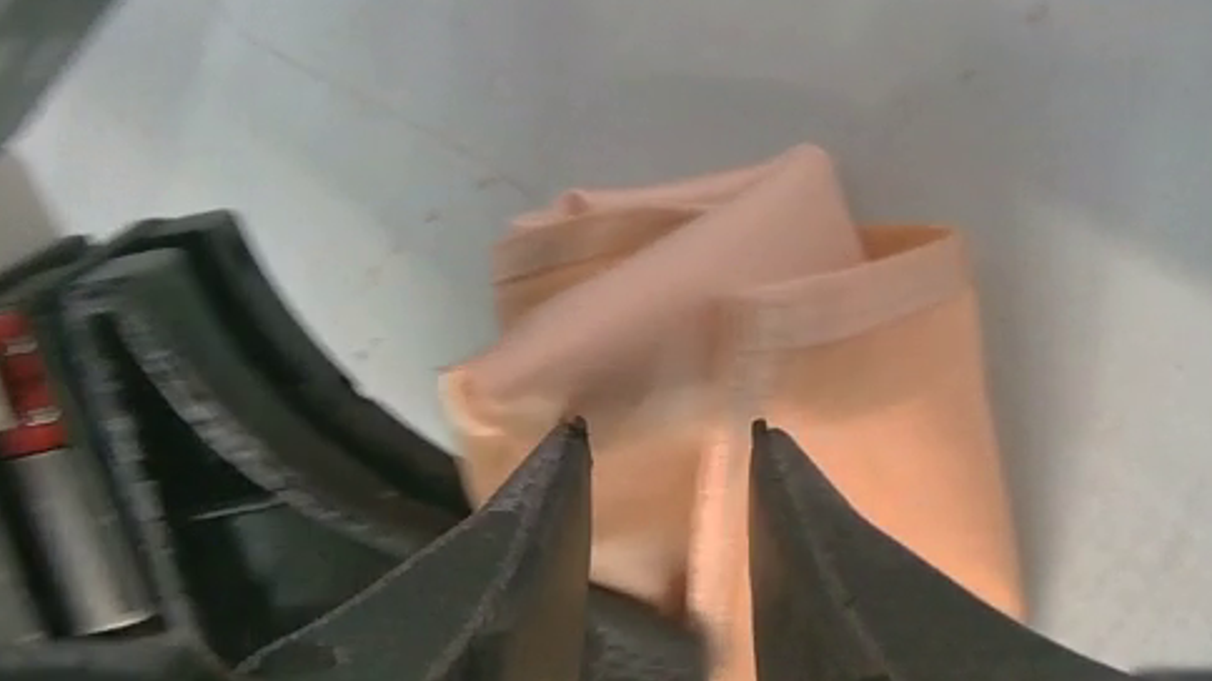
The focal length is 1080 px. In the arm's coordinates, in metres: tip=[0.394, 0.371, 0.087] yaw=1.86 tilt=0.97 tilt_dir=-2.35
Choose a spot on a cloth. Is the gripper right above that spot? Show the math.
Cloth: pixel (709, 311)
Going straight down, the gripper lands at: (867, 391)
Offset right in the image ≈ -0.008 m
Offset up in the image ≈ 0.017 m
Image right, in the arm's axes = (cos(yaw), sin(yaw)) = (cos(1.86), sin(1.86)) = (-0.285, 0.958)
Image up, in the arm's axes = (-sin(yaw), cos(yaw)) = (-0.958, -0.285)
Move = offset right * image right + offset up * image up = -0.008 * (-0.285, 0.958) + 0.017 * (-0.958, -0.285) = (-0.014, -0.013) m
Goal = tip + move = (0.394, 0.371) + (-0.014, -0.013) = (0.380, 0.358) m
Distance to move = sqrt((-0.014)^2 + (-0.013)^2) = 0.019 m
Lined up (within 0.02 m)? 0.019 < 0.02, so yes
